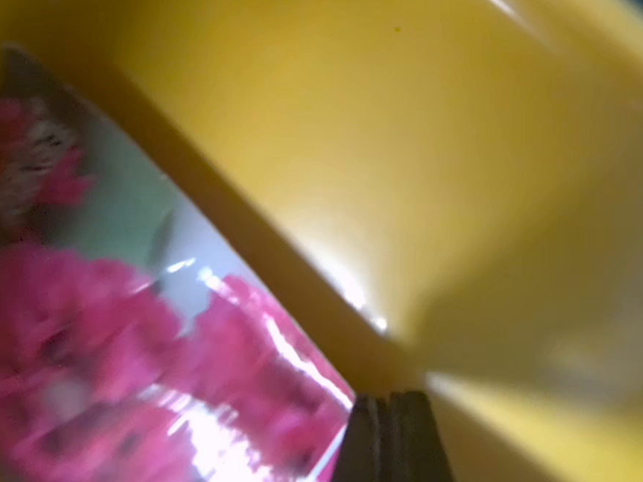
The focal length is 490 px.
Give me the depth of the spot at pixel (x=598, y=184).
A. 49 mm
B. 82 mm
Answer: B. 82 mm
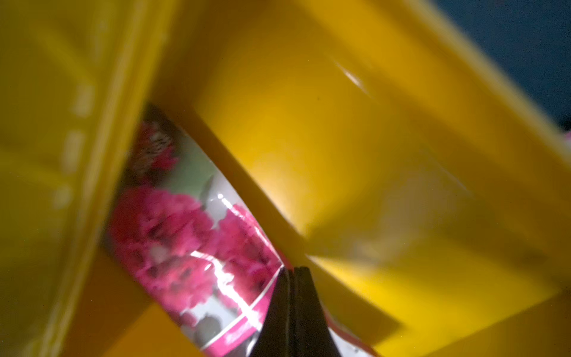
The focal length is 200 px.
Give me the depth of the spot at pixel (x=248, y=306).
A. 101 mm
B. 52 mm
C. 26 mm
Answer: A. 101 mm
